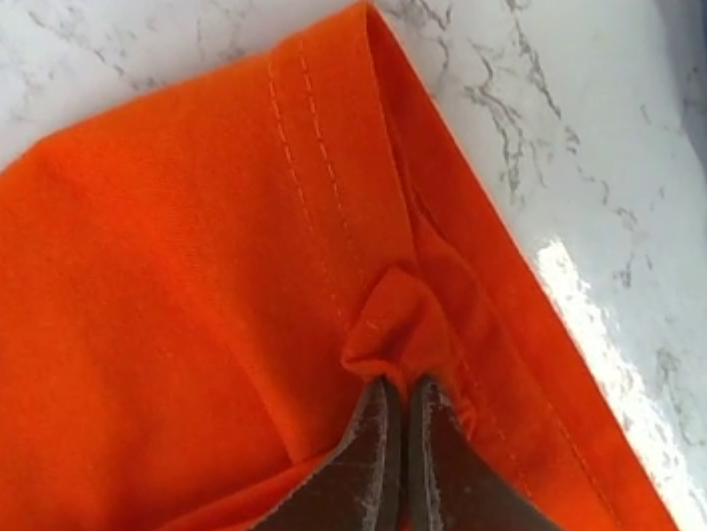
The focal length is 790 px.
how far apart pixel [397, 371] and pixel [651, 103]
Report lengths in centimeters. Roughly is fine. -> The distance is about 7 cm.
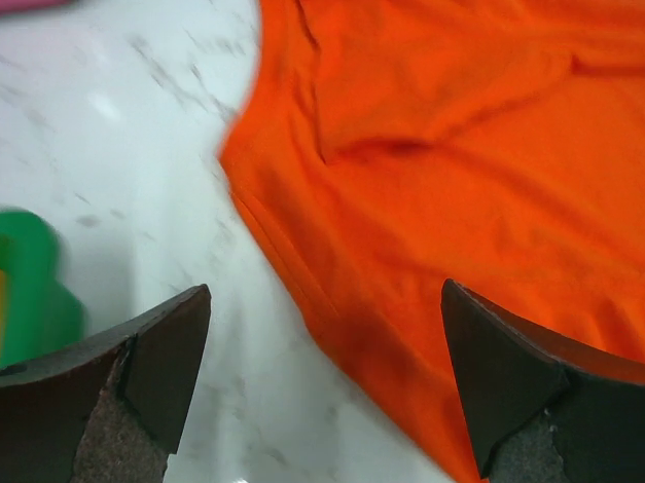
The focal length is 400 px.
how far apart pixel [535, 86] and pixel [541, 266]
Report lengths in centimeters. Roughly is fine. -> The distance is about 13 cm.
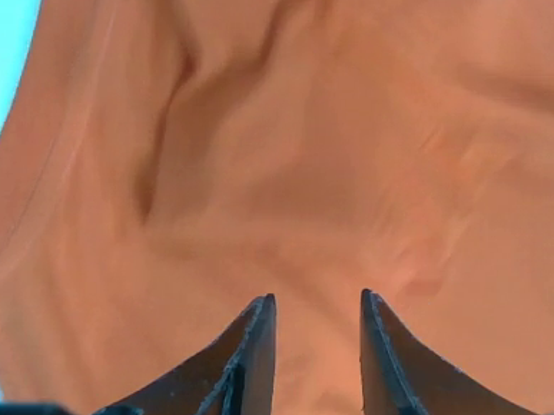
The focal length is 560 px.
how far apart pixel [526, 9] and pixel [319, 53]
Report lengths in centimeters. Roughly is fine. -> The distance is about 12 cm.
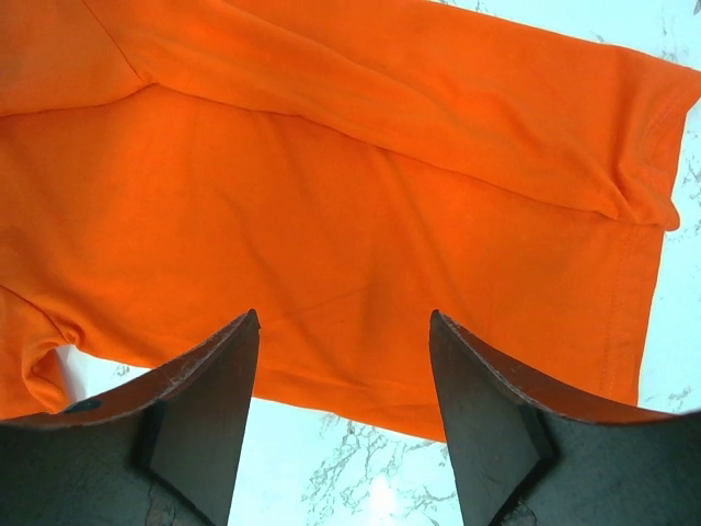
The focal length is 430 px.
how far apart pixel [505, 150] and pixel [134, 482]
Report lengths in centimeters. Roughly is fine. -> The distance is about 29 cm.
